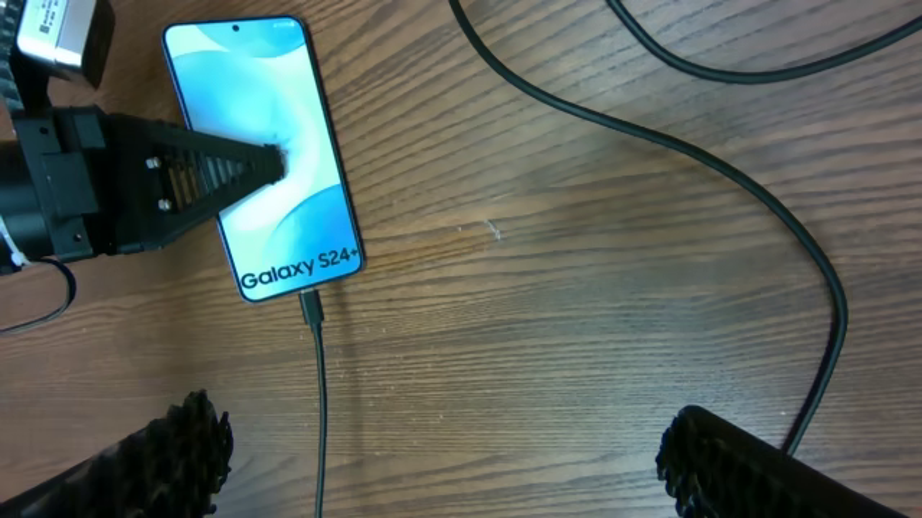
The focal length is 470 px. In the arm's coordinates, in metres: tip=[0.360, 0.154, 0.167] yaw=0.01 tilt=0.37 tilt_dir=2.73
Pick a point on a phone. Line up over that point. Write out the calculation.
Phone: at (241, 62)
Where the gripper would land: (568, 238)
Offset right in the picture ≈ -0.186 m
Offset up in the picture ≈ 0.092 m
Picture right, in the arm's axes = (cos(yaw), sin(yaw)) = (cos(0.01), sin(0.01)) = (1.000, 0.010)
Picture up, in the arm's axes = (-sin(yaw), cos(yaw)) = (-0.010, 1.000)
Move = offset right · picture right + offset up · picture up = -0.186 · (1.000, 0.010) + 0.092 · (-0.010, 1.000) = (-0.187, 0.090) m
Target = tip + move = (0.360, 0.154) + (-0.187, 0.090) = (0.173, 0.244) m
Distance to move = √((-0.187)² + 0.090²) = 0.208 m
Lined up to begin with (within 0.02 m)? 0.208 ≥ 0.02, so no
